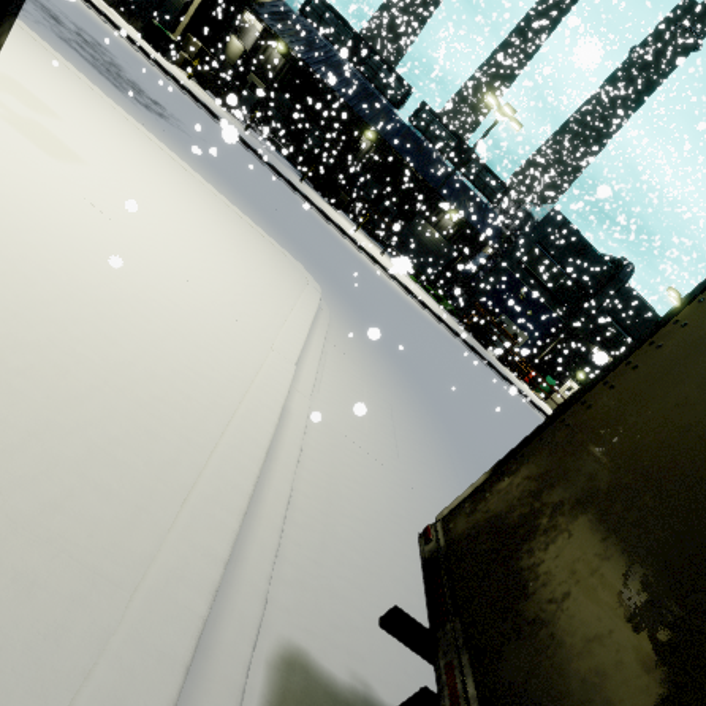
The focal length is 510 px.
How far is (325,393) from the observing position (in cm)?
664

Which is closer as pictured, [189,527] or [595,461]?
[595,461]

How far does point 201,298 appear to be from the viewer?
5419 mm

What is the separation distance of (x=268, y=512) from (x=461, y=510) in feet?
5.60

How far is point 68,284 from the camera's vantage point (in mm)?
3774

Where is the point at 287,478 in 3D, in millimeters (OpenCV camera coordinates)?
(-558, 1068, 4177)

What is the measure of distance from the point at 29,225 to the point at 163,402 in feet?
6.37

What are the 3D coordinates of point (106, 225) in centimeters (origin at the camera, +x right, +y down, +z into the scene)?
(-247, -126, 514)

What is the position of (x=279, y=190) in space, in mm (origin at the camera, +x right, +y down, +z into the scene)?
(-3011, -6471, 20981)

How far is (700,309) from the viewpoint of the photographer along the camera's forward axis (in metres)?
2.08

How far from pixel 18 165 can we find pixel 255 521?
4010mm

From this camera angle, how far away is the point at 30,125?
581 centimetres

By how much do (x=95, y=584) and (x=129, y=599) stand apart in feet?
0.51

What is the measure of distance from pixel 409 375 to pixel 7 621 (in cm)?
988

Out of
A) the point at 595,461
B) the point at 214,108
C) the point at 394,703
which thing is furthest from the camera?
the point at 214,108

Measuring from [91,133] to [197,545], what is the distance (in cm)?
681

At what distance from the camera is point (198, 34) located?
35465 mm

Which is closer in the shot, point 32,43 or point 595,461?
point 595,461

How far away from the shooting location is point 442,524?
245 centimetres

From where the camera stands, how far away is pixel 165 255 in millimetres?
5613

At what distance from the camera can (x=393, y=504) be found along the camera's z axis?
5.46m

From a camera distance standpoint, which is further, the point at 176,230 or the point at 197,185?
the point at 197,185

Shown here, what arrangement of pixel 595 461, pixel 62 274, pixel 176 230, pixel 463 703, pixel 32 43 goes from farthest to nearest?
pixel 32 43, pixel 176 230, pixel 62 274, pixel 595 461, pixel 463 703
